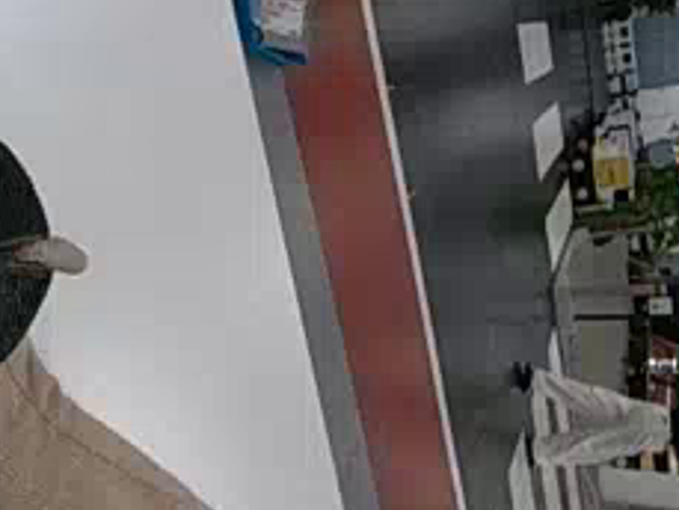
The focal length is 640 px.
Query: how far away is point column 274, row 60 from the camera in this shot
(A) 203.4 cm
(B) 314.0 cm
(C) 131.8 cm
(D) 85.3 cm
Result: A
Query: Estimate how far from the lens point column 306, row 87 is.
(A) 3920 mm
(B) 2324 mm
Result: B
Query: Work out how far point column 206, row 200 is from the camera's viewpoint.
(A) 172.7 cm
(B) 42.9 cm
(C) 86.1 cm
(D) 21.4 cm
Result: B
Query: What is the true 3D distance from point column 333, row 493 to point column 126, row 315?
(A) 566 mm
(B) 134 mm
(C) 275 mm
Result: C
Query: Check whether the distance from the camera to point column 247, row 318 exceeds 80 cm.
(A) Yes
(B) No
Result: B
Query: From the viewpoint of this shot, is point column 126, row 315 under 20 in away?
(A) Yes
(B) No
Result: A
